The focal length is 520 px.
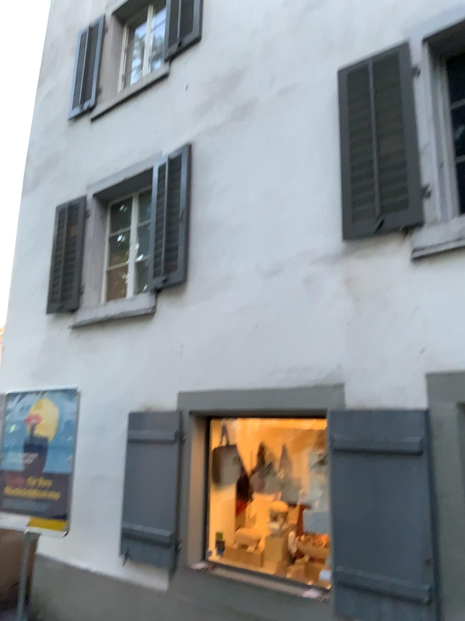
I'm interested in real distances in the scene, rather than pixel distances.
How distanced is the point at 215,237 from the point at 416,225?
182 centimetres

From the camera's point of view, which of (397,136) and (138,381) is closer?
(397,136)

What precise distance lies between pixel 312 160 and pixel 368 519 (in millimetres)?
2583

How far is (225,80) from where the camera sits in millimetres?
4926

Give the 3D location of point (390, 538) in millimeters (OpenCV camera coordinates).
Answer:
(911, 1348, 2984)

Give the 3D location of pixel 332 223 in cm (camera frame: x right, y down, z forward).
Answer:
(74, -59, 381)

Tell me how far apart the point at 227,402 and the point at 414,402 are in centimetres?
151

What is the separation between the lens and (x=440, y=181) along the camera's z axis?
3518mm

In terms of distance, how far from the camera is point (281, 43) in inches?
179

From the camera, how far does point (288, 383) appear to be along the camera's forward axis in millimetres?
3746

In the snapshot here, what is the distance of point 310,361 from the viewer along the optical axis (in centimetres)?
367

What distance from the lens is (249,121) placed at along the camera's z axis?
4617mm

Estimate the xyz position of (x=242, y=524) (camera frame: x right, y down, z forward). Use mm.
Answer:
(91, 1883, 4445)

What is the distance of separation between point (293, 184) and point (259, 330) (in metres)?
1.19

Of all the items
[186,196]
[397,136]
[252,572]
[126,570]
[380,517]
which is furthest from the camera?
[186,196]

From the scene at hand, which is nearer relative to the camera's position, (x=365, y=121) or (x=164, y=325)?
(x=365, y=121)

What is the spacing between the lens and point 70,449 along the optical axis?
4652 mm

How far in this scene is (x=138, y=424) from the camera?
459 cm

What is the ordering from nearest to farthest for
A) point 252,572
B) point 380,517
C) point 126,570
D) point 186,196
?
point 380,517 < point 252,572 < point 126,570 < point 186,196

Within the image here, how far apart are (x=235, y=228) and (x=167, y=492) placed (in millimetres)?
2275

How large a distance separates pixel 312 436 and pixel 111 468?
80.0 inches

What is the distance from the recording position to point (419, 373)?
3.13 metres

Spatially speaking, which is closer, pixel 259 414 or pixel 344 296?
pixel 344 296
